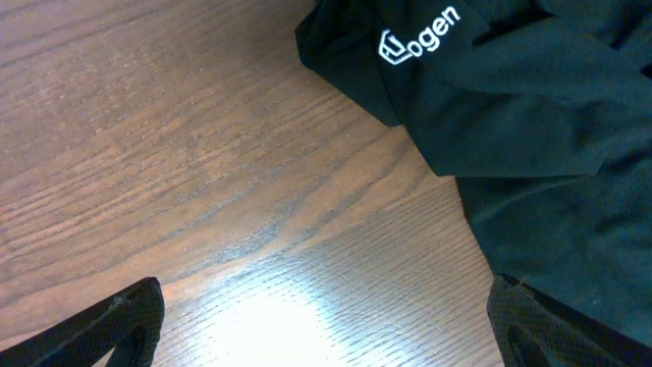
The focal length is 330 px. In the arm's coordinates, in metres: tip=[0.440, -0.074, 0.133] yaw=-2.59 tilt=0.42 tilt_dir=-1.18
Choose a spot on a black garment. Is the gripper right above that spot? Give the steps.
Black garment: at (530, 112)
Going straight down, the gripper lands at: (309, 228)
Offset right in the picture: about 0.138 m
Offset up in the picture: about 0.079 m
Picture right, in the arm's axes = (cos(yaw), sin(yaw)) = (cos(-2.59), sin(-2.59)) = (-0.852, -0.524)
Picture up, in the arm's axes = (-sin(yaw), cos(yaw)) = (0.524, -0.852)
Move = offset right * picture right + offset up * picture up = 0.138 * (-0.852, -0.524) + 0.079 * (0.524, -0.852) = (-0.076, -0.140) m
New position = tip + move = (0.440, -0.074) + (-0.076, -0.140) = (0.364, -0.214) m
Length of the move = sqrt((-0.076)^2 + (-0.140)^2) = 0.159 m
Lined up (within 0.02 m)? 0.159 >= 0.02, so no
